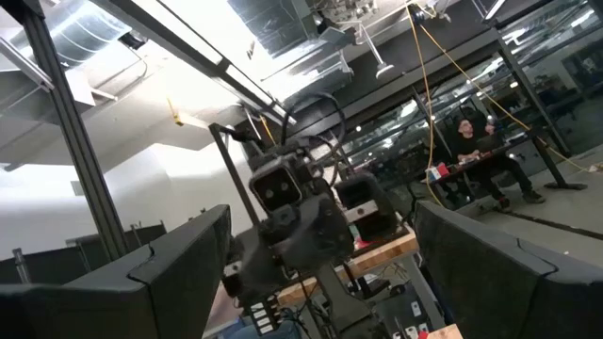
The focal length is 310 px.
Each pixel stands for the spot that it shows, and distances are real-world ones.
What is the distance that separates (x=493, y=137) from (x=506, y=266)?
4.222 metres

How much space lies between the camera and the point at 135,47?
226.5cm

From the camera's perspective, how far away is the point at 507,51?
3981 mm

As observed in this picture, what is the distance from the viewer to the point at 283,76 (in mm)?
3526

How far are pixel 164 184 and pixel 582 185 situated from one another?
4.541 m

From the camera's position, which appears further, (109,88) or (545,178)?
(545,178)

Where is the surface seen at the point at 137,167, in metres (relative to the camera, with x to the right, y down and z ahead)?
(-1.957, 0.006, 3.656)

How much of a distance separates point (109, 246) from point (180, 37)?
1.551 meters

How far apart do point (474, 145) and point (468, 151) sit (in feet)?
0.325

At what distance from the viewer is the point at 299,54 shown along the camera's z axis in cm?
330.2

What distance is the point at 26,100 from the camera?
2.244m

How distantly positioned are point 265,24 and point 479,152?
2.817 metres

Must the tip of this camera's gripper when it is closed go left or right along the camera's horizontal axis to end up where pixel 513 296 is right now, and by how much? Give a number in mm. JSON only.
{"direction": "right", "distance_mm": 35}

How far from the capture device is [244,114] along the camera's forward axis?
453.2cm

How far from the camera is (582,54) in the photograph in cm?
378.8

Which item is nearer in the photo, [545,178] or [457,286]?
[457,286]

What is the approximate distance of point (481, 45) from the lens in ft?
13.340

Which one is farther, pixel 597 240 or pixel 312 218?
pixel 597 240

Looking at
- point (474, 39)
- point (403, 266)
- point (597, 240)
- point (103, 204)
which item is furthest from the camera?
point (474, 39)

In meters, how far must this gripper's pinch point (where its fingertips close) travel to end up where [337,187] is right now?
0.172

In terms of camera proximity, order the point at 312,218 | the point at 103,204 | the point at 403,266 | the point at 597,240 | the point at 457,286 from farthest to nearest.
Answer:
the point at 597,240
the point at 403,266
the point at 103,204
the point at 312,218
the point at 457,286

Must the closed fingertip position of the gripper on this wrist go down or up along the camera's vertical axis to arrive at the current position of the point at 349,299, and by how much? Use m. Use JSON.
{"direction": "down", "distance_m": 0.213}

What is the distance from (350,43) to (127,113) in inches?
101.44

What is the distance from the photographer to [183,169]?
152.72 inches

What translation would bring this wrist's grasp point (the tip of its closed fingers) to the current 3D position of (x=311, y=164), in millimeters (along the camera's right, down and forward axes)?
(2, -21, 212)

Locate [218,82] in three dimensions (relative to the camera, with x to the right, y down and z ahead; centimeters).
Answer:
(-63.5, -65.6, 237.5)

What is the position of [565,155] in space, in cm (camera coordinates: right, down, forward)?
(333.8, -13.5, 378.6)
